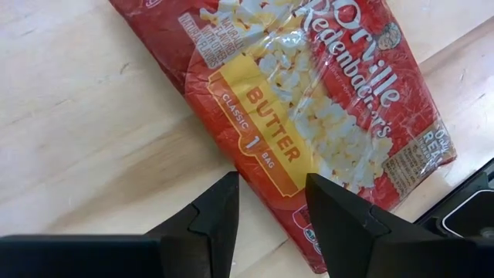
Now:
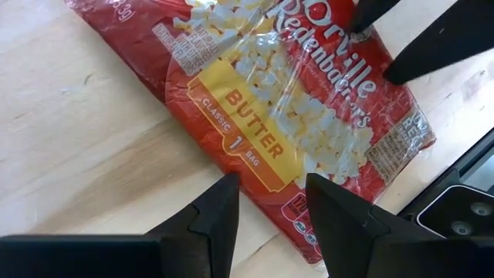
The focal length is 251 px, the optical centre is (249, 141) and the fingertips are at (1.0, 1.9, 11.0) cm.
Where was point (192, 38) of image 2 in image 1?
[217, 31]
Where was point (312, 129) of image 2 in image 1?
[331, 134]
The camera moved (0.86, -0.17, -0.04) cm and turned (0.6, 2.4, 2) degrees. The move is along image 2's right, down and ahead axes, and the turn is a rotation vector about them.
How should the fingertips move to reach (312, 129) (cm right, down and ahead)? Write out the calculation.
In image 1: (331, 134)
Lens distortion: small
With the camera's turn undone = (331, 134) rotated by (-0.6, -2.4, -2) degrees = (319, 134)
Parallax in x = 319 - 312 = 7 px, too small to triangulate
Depth by eye ≈ 11.8 cm
Right of the camera = (x - centre x) × depth / focal length = (312 - 249) × 11.8 / 251 = 3.0 cm
Down from the camera = (y - centre y) × depth / focal length = (129 - 141) × 11.8 / 251 = -0.6 cm
Offset = (right, down, depth) - fingertips = (3.0, -0.6, 11.8) - (1.0, 1.9, 11.0) = (2.0, -2.5, 0.8) cm
Between the fingers? no
